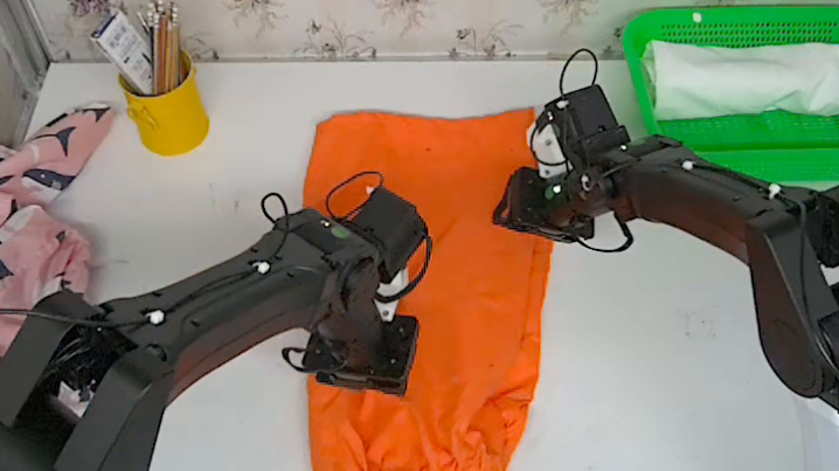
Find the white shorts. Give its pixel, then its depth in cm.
(680, 80), 112.7 cm
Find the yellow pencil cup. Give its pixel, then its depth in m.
(173, 122), 1.065 m
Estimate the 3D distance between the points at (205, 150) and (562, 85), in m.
0.507
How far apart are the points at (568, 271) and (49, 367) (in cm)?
64.9
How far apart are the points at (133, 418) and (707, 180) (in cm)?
46.5
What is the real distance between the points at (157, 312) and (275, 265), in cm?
11.2
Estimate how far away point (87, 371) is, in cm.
51.0
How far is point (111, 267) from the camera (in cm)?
102.4
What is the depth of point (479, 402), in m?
0.879
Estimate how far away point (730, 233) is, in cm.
64.3
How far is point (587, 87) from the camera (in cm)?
86.1
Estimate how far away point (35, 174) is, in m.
1.026
